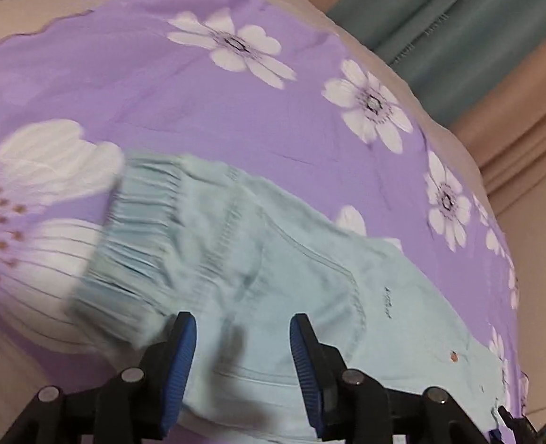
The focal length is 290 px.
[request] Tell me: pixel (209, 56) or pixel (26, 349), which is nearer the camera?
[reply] pixel (26, 349)
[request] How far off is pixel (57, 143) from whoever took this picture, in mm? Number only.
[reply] 154
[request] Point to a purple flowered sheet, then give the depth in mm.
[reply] (132, 95), 223 millimeters
